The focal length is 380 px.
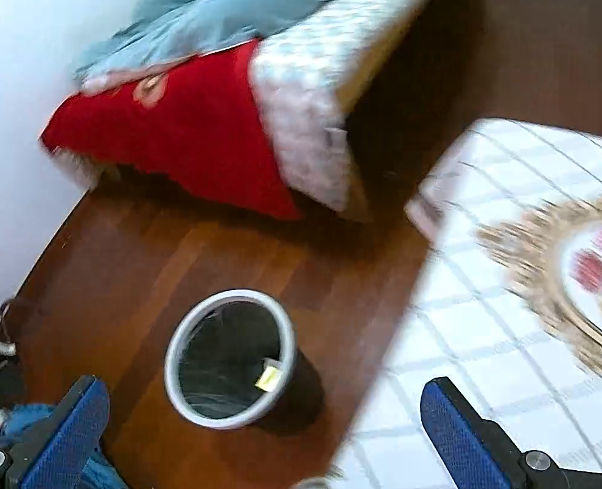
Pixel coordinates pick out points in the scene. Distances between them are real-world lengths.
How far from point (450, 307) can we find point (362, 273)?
0.570 metres

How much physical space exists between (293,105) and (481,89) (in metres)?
0.842

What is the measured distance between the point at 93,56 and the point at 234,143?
42.12 inches

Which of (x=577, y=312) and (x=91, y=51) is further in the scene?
(x=91, y=51)

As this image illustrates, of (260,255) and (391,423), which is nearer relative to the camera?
(391,423)

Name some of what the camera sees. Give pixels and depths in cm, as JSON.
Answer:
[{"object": "tablecloth", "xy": [510, 406], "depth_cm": 25.5}]

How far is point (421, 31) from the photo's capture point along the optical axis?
150.6cm

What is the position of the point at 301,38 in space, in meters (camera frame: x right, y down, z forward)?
(0.009, -0.442, 0.720)

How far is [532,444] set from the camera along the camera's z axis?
0.749ft

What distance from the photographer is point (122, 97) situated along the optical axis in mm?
1017

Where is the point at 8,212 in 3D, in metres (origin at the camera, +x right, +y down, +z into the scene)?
(-1.362, -0.180, 1.378)

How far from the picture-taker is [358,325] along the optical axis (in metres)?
0.822

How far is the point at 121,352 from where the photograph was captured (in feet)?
3.414

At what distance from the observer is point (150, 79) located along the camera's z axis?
926 millimetres

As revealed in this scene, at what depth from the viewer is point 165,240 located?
49.96 inches

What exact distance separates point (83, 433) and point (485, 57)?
1.626 metres

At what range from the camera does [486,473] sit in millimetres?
69

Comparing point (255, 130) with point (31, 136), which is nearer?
point (255, 130)
